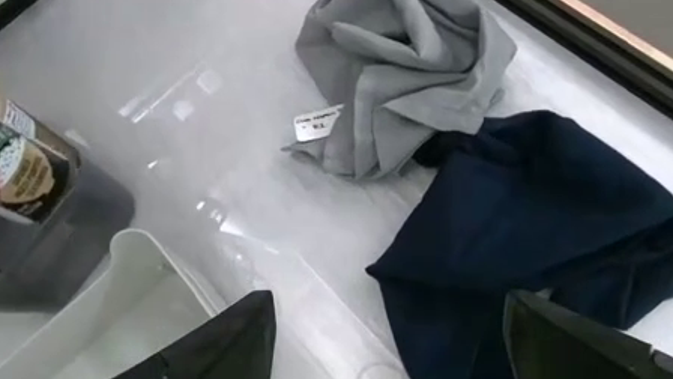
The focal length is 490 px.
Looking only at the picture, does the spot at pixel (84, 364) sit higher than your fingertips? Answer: No.
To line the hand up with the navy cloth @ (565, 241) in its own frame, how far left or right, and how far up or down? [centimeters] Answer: Move 12.0 cm right and 5.5 cm down.
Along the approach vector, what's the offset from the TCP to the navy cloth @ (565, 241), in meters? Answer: 0.175 m ahead.
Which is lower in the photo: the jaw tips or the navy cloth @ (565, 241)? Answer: The jaw tips are lower in the photo.
